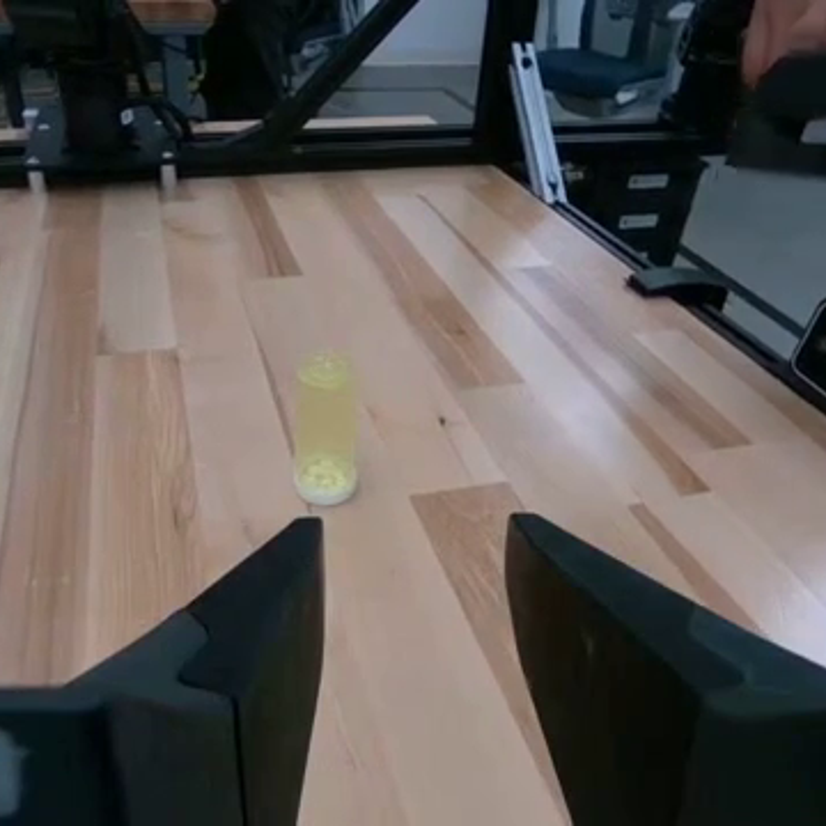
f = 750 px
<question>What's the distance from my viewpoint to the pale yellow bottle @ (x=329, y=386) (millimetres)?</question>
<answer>280 millimetres</answer>
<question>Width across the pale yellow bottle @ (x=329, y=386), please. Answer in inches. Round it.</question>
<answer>1 inch</answer>
